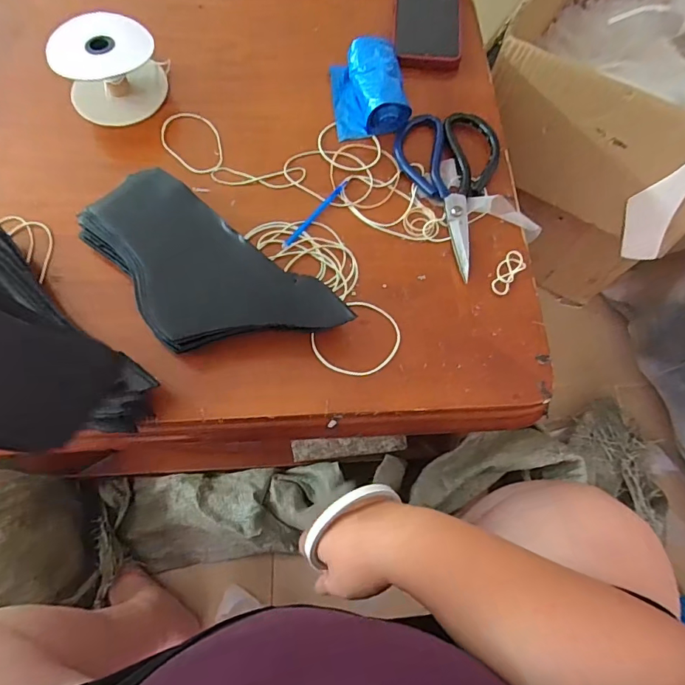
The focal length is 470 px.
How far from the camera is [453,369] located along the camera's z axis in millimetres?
413

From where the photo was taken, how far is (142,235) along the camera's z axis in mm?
398

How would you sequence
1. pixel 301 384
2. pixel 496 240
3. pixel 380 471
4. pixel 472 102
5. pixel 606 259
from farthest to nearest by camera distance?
pixel 606 259
pixel 380 471
pixel 472 102
pixel 496 240
pixel 301 384

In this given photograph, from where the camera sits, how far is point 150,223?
0.400 metres

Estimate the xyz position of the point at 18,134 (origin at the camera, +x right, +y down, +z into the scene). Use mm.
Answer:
(-344, -221, 501)

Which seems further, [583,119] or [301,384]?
[583,119]

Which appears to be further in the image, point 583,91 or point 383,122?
point 583,91

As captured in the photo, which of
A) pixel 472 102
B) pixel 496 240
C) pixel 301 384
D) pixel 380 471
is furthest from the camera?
pixel 380 471

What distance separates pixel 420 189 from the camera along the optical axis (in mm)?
475

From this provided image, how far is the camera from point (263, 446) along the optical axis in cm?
69.2

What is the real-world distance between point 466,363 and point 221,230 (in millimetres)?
241

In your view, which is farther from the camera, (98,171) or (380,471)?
(380,471)

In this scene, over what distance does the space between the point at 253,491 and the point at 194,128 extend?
0.468 metres

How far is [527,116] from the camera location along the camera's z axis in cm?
59.2

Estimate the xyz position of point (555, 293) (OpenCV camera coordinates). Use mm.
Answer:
(412, -95, 911)

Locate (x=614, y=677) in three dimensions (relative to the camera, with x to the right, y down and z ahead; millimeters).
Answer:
(151, 186, 261)

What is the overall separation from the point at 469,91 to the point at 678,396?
20.99 inches

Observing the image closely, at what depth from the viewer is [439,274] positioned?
446 mm

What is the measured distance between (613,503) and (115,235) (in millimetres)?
476

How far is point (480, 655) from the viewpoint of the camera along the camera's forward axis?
0.296 m

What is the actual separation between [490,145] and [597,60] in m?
0.384

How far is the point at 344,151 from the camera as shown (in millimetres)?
496

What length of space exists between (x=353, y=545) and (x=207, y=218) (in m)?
0.290
